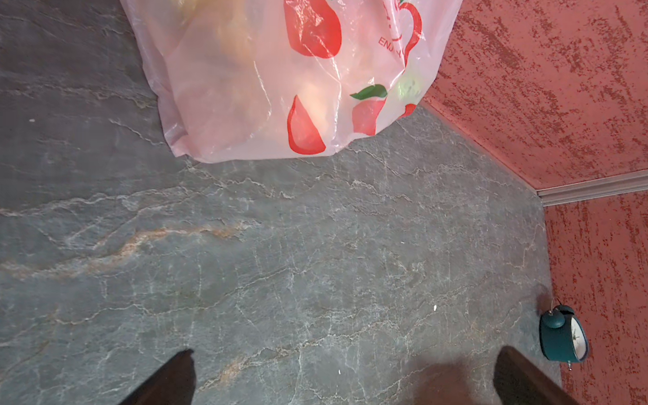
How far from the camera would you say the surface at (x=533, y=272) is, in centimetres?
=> 61.2 cm
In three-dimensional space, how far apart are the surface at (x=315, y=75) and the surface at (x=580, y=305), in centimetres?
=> 79.5 cm
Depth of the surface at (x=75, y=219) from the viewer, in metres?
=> 0.203 m
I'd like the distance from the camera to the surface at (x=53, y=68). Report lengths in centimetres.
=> 20.9 cm
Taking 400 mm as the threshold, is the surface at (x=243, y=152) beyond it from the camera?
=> nope
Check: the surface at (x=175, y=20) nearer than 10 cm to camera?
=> nope
